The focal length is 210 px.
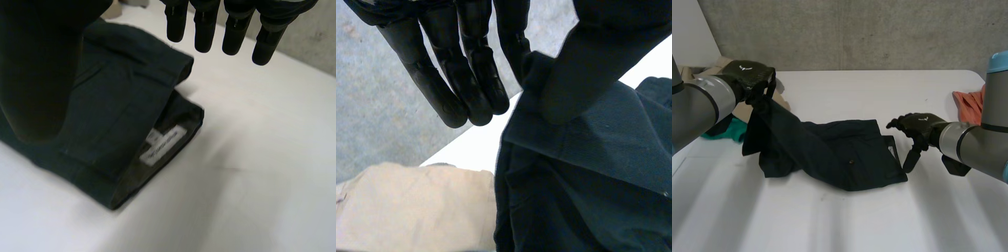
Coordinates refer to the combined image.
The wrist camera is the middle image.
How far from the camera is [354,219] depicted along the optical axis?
274 mm

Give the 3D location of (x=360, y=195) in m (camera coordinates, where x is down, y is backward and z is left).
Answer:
(0.100, -0.302, 0.214)

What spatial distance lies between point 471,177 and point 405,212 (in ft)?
0.418

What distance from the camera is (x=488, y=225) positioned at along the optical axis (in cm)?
32.9

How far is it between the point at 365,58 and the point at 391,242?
1.351 feet

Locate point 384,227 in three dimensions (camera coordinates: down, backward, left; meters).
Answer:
(0.137, -0.280, 0.164)

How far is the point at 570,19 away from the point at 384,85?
2.188 ft

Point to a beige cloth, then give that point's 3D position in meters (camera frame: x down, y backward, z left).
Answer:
[409,204], at (0.120, -0.320, 0.149)

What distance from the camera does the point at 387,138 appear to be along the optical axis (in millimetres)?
571

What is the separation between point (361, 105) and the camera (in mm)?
505

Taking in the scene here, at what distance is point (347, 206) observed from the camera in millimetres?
283

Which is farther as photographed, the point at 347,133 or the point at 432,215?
the point at 347,133

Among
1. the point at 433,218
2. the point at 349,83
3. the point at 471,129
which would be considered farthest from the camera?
the point at 471,129

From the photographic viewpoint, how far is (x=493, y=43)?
2.207 ft

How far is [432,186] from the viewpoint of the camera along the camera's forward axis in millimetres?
361

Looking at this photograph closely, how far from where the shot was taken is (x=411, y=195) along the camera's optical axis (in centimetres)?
33.4

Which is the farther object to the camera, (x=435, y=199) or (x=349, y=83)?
(x=349, y=83)

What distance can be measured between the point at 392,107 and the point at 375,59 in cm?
12.4
